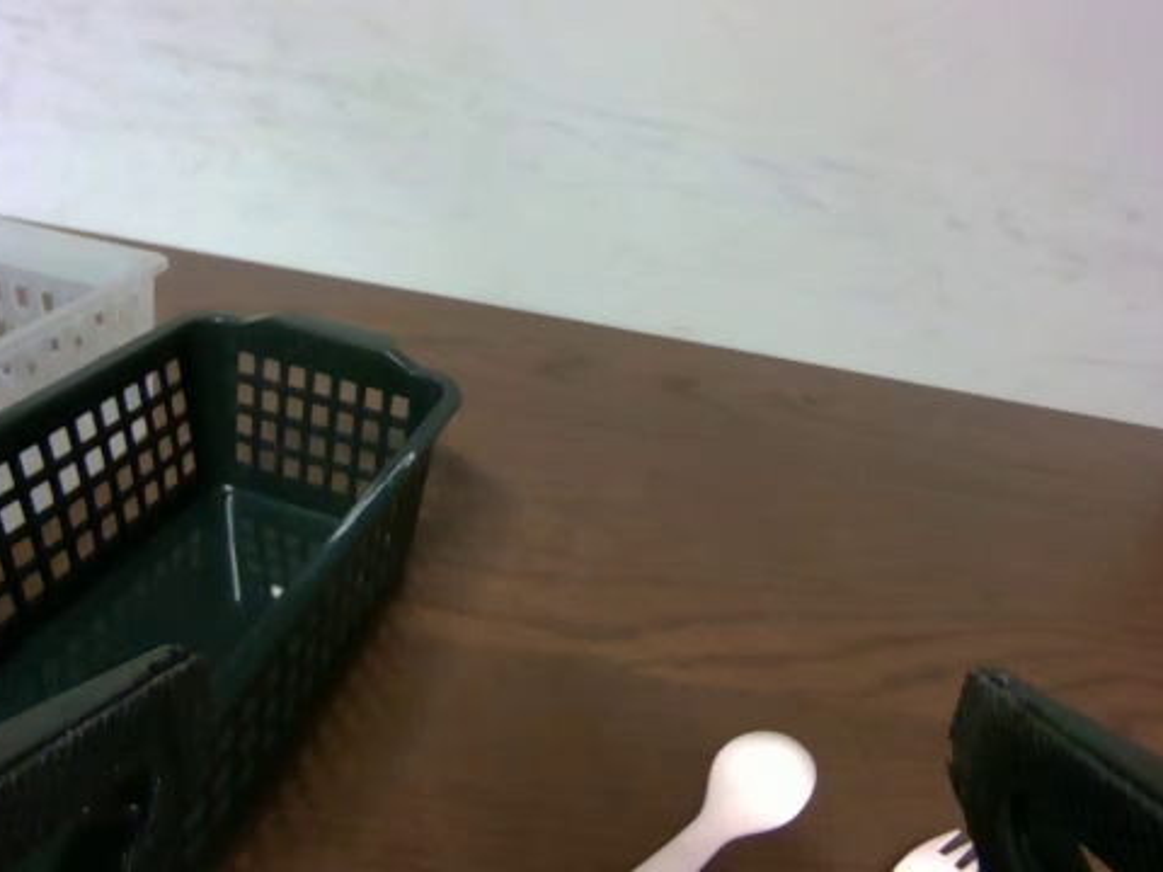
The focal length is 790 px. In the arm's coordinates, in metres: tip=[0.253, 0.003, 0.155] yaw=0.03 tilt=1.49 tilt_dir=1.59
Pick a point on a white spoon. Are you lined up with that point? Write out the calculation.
White spoon: at (764, 766)
Spot straight below the gripper: below the picture
Error right in the picture: about 0.090 m
Error up in the picture: about 0.125 m
Picture right, in the arm's axes = (cos(yaw), sin(yaw)) = (cos(0.03), sin(0.03)) = (1.000, 0.030)
Picture up, in the arm's axes = (-sin(yaw), cos(yaw)) = (-0.030, 1.000)
Move = error right * picture right + error up * picture up = 0.090 * (1.000, 0.030) + 0.125 * (-0.030, 1.000) = (0.086, 0.128) m
New position = tip + move = (0.253, 0.003) + (0.086, 0.128) = (0.339, 0.131) m
Length of the move = sqrt(0.086^2 + 0.128^2) = 0.154 m
Lined up (within 0.02 m)? 0.154 >= 0.02, so no
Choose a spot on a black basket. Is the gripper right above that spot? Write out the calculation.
Black basket: at (173, 507)
Spot straight below the gripper: below the picture
Error right in the picture: about -0.164 m
Error up in the picture: about 0.218 m
Picture right, in the arm's axes = (cos(yaw), sin(yaw)) = (cos(0.03), sin(0.03)) = (1.000, 0.030)
Picture up, in the arm's axes = (-sin(yaw), cos(yaw)) = (-0.030, 1.000)
Move = error right * picture right + error up * picture up = -0.164 * (1.000, 0.030) + 0.218 * (-0.030, 1.000) = (-0.171, 0.213) m
New position = tip + move = (0.253, 0.003) + (-0.171, 0.213) = (0.082, 0.216) m
Length of the move = sqrt((-0.171)^2 + 0.213^2) = 0.273 m
Lined up (within 0.02 m)? 0.273 >= 0.02, so no
